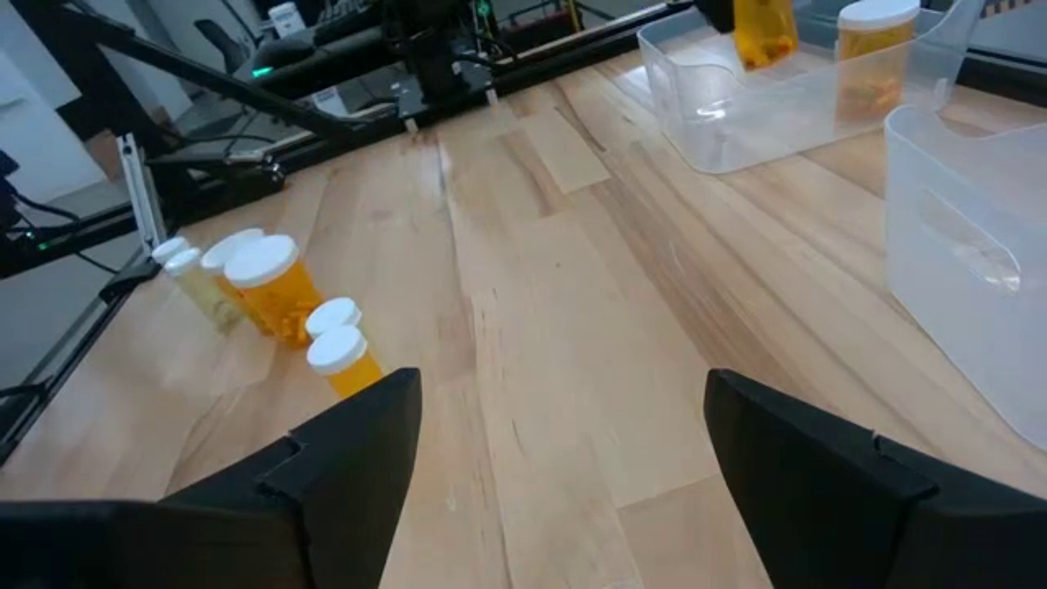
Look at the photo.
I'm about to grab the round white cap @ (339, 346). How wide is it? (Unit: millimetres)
26 millimetres

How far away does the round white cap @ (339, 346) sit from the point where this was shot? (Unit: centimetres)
24.3 centimetres

